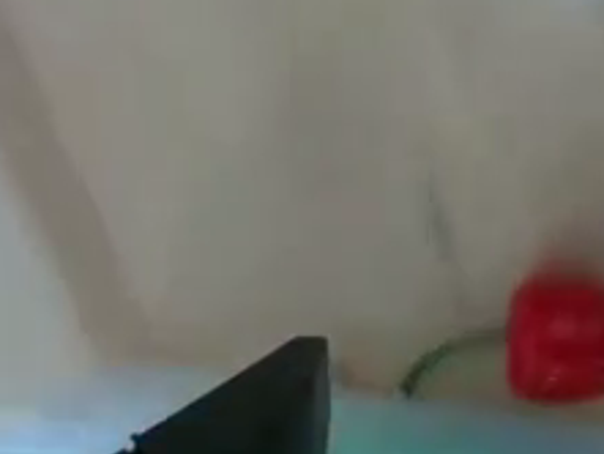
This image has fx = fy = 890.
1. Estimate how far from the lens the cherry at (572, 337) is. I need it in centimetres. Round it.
20 centimetres
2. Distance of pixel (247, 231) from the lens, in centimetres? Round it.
23 centimetres
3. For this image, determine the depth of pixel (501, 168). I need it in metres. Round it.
0.22 metres
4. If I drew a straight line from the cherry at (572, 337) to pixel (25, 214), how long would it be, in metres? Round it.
0.14 metres
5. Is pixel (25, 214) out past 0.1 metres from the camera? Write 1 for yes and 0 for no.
1
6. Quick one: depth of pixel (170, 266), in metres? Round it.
0.24 metres
